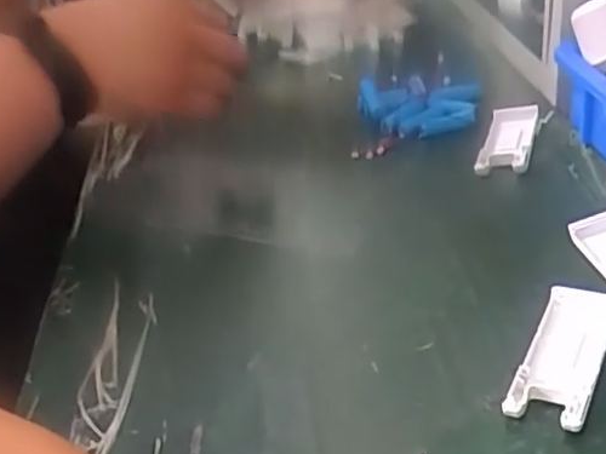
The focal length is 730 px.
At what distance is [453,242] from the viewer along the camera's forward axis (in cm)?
50.6

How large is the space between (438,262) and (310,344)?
0.361ft

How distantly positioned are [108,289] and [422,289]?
210 millimetres

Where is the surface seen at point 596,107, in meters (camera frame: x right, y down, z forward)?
(0.227, -0.093, 0.550)

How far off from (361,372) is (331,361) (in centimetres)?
2.2

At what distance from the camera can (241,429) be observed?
1.261ft

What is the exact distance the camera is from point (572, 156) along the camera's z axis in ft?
1.80

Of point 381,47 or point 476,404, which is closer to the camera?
point 476,404

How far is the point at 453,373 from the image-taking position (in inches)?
15.31

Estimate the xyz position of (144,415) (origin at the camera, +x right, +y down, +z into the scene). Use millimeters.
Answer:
(-82, 100, 397)

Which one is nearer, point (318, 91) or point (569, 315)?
point (569, 315)

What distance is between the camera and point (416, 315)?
439mm

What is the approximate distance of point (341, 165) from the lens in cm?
63.2

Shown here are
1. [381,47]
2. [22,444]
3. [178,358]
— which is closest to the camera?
[22,444]

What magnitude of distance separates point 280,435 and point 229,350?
0.08m

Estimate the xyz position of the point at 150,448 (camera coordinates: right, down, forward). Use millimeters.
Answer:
(-77, 114, 385)

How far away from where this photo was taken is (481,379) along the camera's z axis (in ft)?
1.25

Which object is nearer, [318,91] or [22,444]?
[22,444]

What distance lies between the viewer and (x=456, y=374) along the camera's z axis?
1.273ft

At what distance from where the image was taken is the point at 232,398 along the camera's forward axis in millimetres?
406

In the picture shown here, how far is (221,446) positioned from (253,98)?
1.943 ft

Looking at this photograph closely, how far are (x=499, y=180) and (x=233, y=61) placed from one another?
226 millimetres

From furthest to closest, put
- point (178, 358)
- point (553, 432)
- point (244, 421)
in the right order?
point (178, 358), point (244, 421), point (553, 432)
